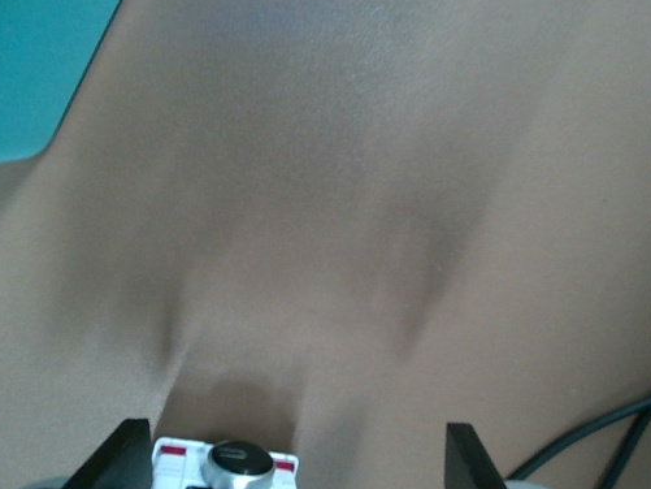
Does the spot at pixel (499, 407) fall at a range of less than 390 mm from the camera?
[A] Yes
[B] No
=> [A]
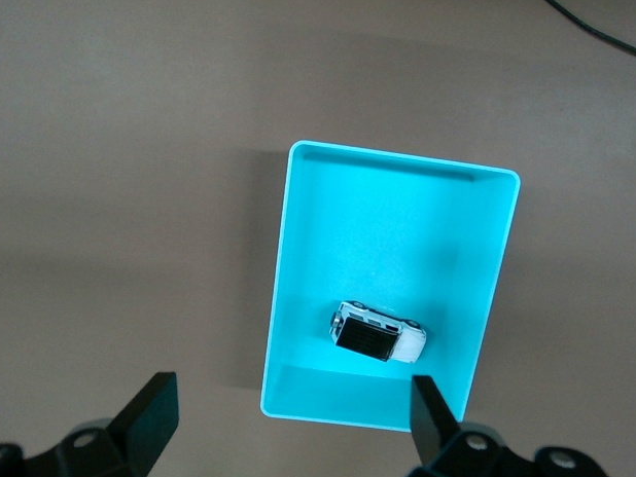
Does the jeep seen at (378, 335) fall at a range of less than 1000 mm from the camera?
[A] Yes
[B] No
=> [A]
